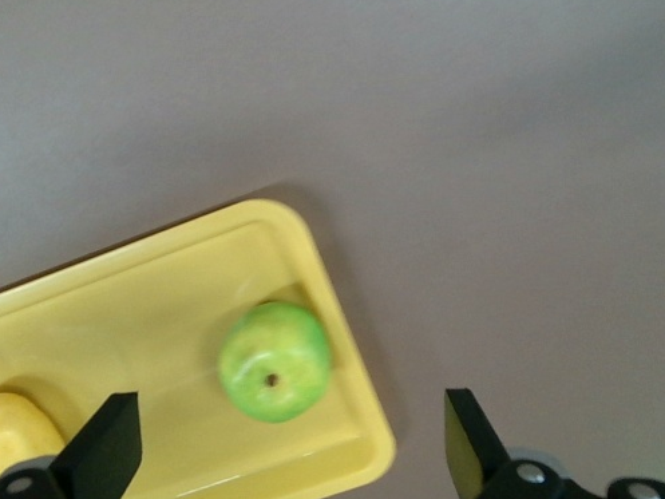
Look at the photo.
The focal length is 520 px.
How far must the end effector travel sideways and vertically to aim directly at the potato (millimetres)?

left: 228 / down: 129

pointing line of jaws within 40 mm of the apple
Write 1 for yes and 0 for no.

0

Where does the tray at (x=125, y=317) sit, left or right, with respect to the gripper?

left

